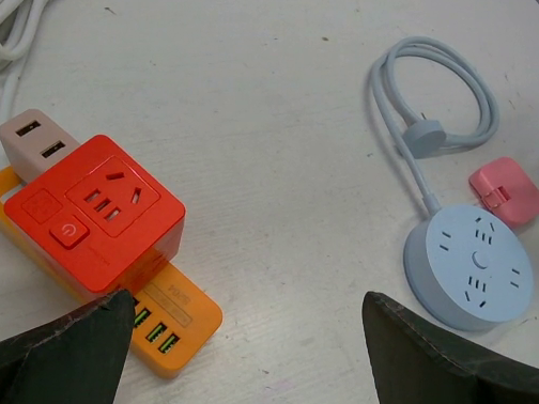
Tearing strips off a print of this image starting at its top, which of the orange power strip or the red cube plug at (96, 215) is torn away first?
the red cube plug
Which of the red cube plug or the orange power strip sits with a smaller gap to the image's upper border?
the red cube plug
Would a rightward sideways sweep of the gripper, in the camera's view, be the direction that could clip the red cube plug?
no
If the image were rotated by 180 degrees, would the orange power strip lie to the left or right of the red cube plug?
left
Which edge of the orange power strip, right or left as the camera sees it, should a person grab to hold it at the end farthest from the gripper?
left
